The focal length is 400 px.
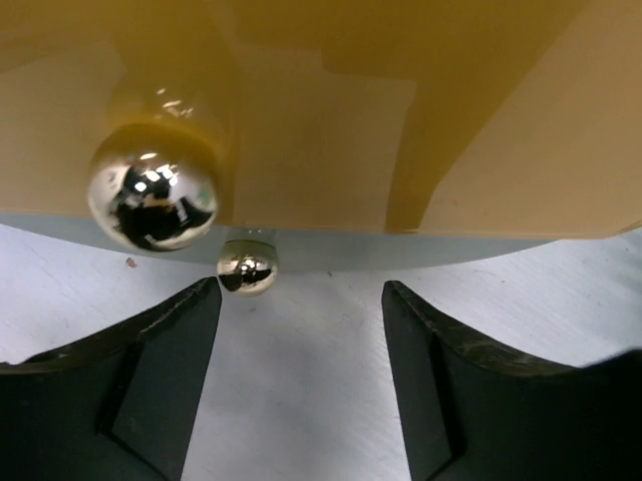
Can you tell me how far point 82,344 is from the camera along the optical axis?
0.281 feet

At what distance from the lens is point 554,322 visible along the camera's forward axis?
0.19m

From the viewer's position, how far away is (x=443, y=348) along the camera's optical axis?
0.269 ft

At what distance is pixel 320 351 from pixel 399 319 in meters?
0.08

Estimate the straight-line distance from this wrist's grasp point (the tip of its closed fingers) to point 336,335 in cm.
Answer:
5.5

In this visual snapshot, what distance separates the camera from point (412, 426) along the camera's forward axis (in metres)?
0.10

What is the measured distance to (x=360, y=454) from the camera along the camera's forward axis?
17.8 cm

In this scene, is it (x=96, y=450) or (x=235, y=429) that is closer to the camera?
(x=96, y=450)

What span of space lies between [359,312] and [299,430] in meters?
0.06

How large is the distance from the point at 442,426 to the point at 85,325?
0.19 m

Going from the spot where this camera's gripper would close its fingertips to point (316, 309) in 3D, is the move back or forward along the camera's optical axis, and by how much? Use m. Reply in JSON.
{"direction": "forward", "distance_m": 0.049}

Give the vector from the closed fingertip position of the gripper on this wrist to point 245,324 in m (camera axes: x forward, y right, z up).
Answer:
(0.048, -0.029, -0.023)

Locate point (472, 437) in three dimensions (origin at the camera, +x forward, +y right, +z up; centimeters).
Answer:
(6.4, 2.6, -3.2)

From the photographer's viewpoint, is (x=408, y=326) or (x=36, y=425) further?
(x=408, y=326)

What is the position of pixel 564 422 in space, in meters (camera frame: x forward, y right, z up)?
(0.045, 0.029, -0.021)

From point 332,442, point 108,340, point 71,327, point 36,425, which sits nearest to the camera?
point 36,425

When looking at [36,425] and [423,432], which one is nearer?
[36,425]

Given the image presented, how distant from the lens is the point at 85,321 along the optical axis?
0.20 m

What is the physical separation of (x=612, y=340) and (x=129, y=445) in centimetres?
21.2

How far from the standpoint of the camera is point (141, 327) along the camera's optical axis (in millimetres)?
96

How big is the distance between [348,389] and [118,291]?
12.8 centimetres

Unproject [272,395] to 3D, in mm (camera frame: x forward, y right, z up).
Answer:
(187, -20, -72)

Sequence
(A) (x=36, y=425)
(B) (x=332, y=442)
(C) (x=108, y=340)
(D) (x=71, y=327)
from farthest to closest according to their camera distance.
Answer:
(D) (x=71, y=327) > (B) (x=332, y=442) > (C) (x=108, y=340) > (A) (x=36, y=425)

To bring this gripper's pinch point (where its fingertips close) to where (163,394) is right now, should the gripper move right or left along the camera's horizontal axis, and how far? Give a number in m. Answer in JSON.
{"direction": "left", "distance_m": 0.032}

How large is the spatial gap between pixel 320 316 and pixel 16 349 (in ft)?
0.51

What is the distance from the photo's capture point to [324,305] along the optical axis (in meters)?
0.20

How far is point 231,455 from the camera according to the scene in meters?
0.18
